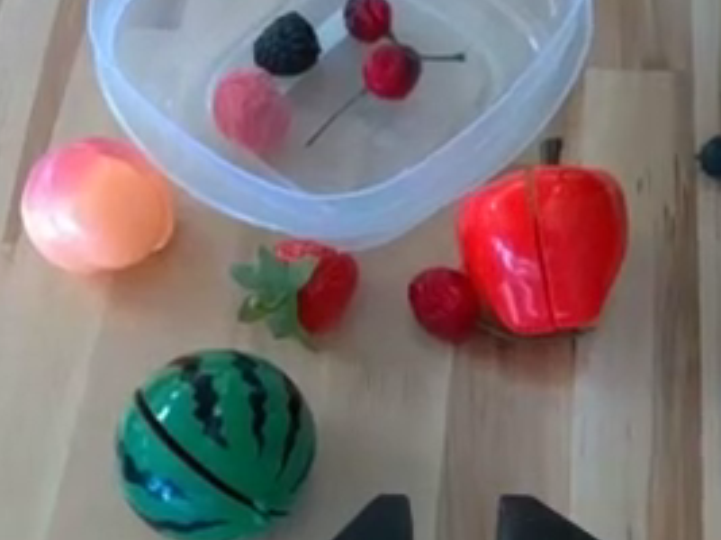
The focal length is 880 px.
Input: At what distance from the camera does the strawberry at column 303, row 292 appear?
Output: 30.5 centimeters from the camera.
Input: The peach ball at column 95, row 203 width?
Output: I'd estimate 5.3 centimeters.
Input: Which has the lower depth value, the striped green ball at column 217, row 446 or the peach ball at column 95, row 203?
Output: Pretty sure it's the striped green ball.
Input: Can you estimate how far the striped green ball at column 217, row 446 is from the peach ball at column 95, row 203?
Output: My estimate is 11.5 centimeters.
